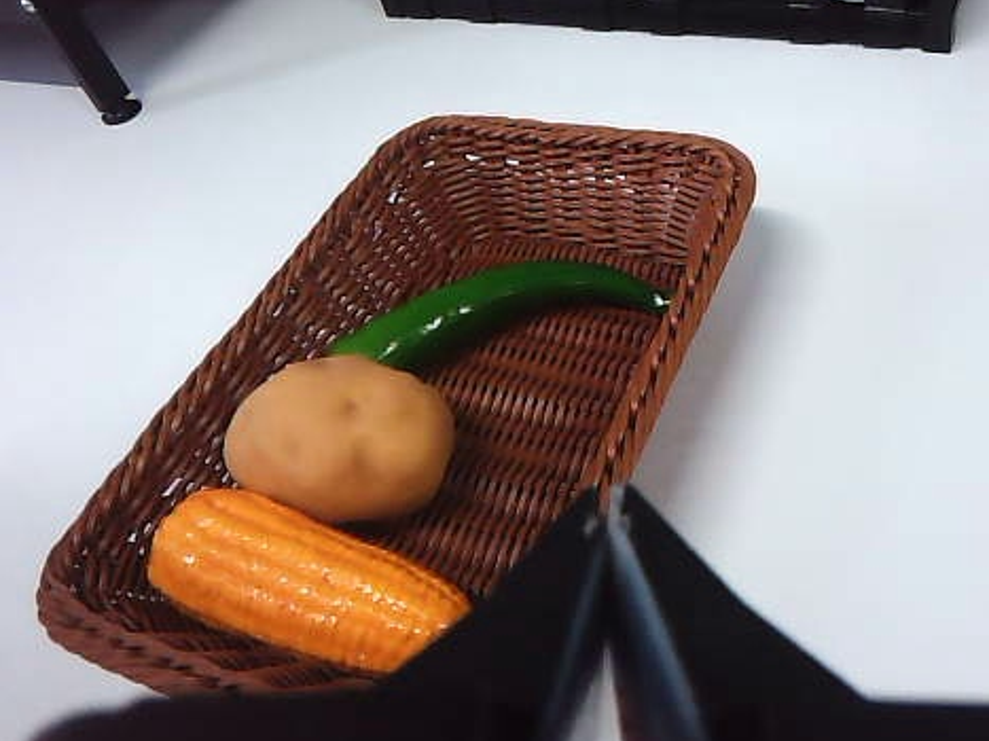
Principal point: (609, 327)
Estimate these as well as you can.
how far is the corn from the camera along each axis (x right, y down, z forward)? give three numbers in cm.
(-12.4, 8.1, 32.7)

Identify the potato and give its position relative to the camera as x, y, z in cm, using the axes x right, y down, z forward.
(-9.5, 4.0, 34.3)

